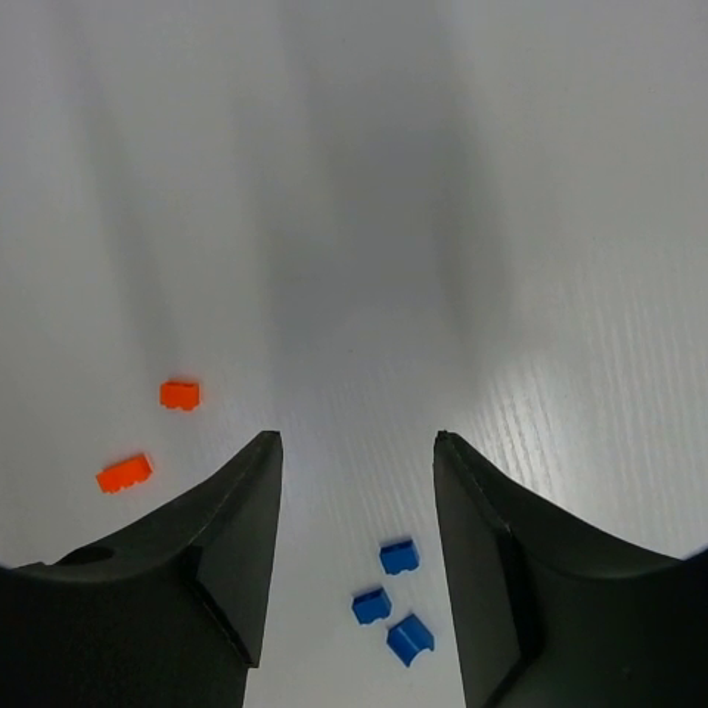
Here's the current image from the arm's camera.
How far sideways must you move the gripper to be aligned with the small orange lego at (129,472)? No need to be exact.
left 11 centimeters

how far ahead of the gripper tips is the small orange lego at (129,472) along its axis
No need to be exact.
6 centimeters

